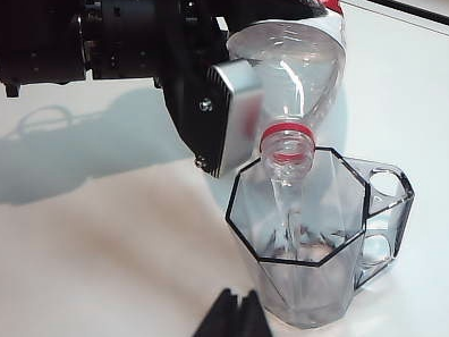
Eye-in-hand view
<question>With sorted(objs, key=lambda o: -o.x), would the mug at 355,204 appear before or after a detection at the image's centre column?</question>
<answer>before</answer>
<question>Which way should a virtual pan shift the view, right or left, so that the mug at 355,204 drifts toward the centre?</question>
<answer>right</answer>
